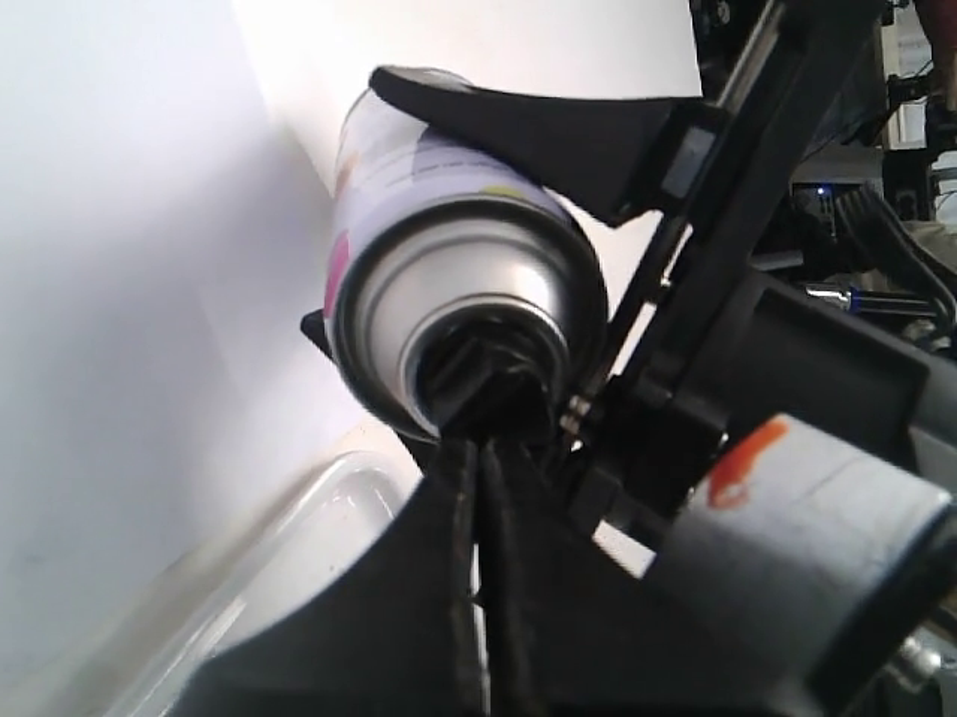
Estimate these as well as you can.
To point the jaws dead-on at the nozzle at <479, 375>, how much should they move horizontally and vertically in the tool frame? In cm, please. 0.1 centimetres to the left, 2.2 centimetres up
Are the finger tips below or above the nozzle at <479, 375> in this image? below
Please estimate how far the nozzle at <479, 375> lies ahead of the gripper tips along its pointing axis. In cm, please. 0.8 centimetres
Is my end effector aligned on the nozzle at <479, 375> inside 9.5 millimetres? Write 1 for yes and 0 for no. 0
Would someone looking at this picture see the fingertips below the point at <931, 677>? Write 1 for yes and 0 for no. 0
